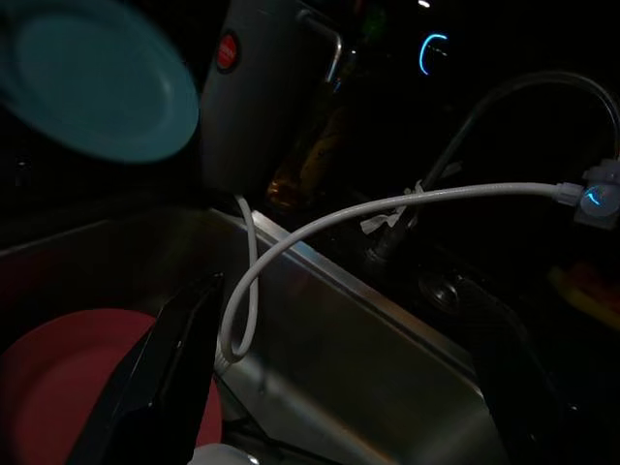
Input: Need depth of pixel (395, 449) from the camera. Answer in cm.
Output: about 51.2cm
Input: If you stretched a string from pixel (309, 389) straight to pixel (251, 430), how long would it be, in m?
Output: about 0.094m
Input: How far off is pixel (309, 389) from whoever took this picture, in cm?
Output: about 53.8cm
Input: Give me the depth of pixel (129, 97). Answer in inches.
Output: about 16.9in
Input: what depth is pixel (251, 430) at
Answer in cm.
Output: about 48.8cm
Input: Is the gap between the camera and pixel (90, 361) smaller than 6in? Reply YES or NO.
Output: NO
